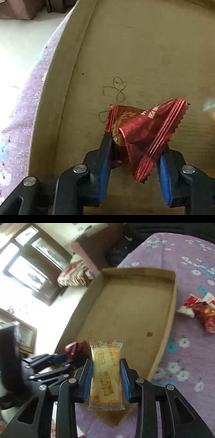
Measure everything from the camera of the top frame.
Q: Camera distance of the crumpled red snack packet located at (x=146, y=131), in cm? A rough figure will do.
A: 9 centimeters from the camera.
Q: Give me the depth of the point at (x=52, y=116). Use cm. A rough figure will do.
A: That's 13 centimeters.
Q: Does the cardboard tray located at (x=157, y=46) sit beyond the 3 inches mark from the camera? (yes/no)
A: Yes.
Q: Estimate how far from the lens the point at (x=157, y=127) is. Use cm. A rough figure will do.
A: Depth: 9 centimeters.
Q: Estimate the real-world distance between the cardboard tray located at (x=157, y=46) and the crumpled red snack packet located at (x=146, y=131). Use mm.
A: Just about 115 millimeters.
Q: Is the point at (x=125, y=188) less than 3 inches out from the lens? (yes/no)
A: No.
